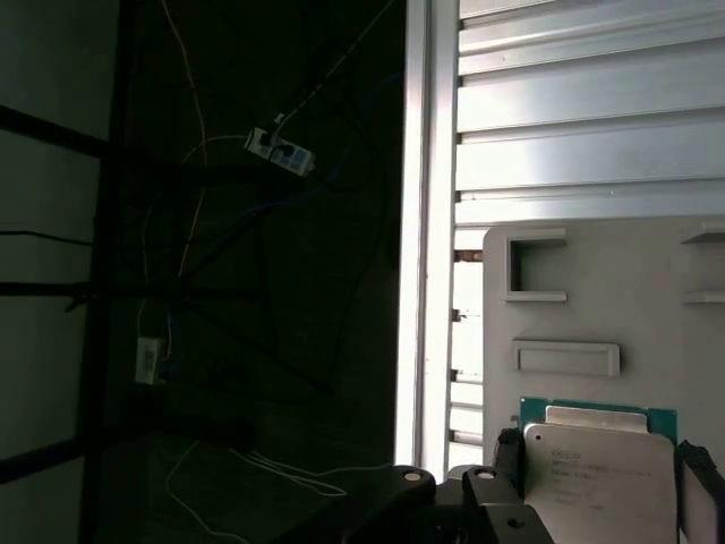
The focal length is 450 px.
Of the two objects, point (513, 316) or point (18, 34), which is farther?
point (18, 34)

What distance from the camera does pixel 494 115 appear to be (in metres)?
0.283

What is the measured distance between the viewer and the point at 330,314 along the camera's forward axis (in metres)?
1.072

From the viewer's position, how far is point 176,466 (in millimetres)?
1228

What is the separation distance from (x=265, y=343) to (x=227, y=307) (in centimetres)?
15.3

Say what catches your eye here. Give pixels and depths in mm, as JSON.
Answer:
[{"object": "grey fixture plate", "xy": [589, 299], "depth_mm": 250}]

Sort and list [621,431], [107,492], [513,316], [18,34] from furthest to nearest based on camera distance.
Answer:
[107,492] → [18,34] → [513,316] → [621,431]

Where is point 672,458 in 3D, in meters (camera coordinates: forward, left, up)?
(0.124, -0.087, -0.050)

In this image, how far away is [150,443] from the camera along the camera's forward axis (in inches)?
49.98

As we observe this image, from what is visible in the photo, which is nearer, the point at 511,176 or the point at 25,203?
the point at 511,176

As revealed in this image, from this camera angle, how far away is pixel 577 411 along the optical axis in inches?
5.65

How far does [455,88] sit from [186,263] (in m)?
1.114

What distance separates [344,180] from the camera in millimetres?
1077

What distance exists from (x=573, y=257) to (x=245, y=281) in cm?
101.1

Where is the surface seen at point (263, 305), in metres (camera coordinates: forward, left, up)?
(1.146, 0.248, -0.063)

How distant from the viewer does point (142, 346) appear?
4.236 ft

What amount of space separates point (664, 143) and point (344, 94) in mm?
947

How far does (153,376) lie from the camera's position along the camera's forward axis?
1.264 metres
